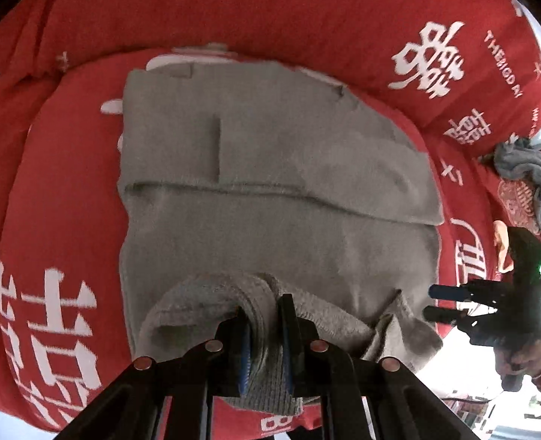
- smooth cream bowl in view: no
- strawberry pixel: not found
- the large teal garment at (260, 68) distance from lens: can't see any large teal garment
- grey knit garment position in the image: (265, 172)
- the spot at (148, 78) depth (from camera): 20 cm
- closest between the spot at (364, 82) and the spot at (291, 180): the spot at (291, 180)
